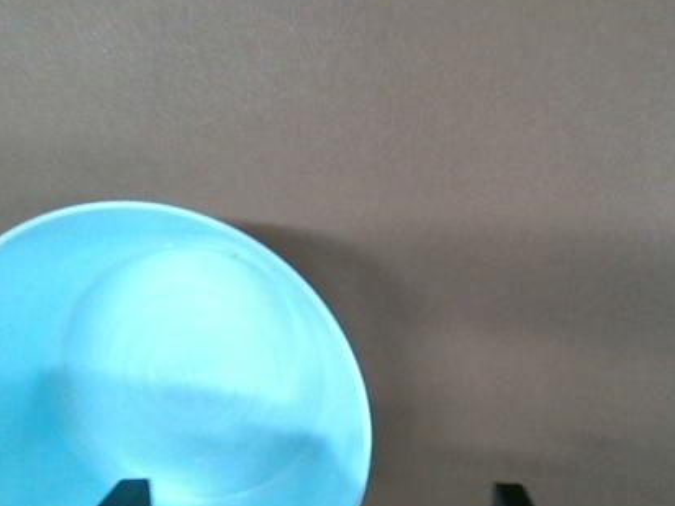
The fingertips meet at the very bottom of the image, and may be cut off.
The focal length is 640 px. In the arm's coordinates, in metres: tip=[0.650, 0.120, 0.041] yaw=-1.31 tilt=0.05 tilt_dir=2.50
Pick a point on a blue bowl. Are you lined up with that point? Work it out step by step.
Blue bowl: pixel (115, 341)
Spot straight below the gripper: (333, 473)
Offset right in the picture ≈ -0.071 m
Offset up in the picture ≈ 0.032 m
Picture right, in the arm's axes = (cos(yaw), sin(yaw)) = (cos(-1.31), sin(-1.31)) = (0.258, -0.966)
Picture up, in the arm's axes = (-sin(yaw), cos(yaw)) = (0.966, 0.258)
Move = offset right × picture right + offset up × picture up = -0.071 × (0.258, -0.966) + 0.032 × (0.966, 0.258) = (0.013, 0.077) m
Goal = tip + move = (0.650, 0.120) + (0.013, 0.077) = (0.663, 0.197) m
Length of the move = √(0.013² + 0.077²) = 0.078 m
Lined up (within 0.02 m)? 0.078 ≥ 0.02, so no
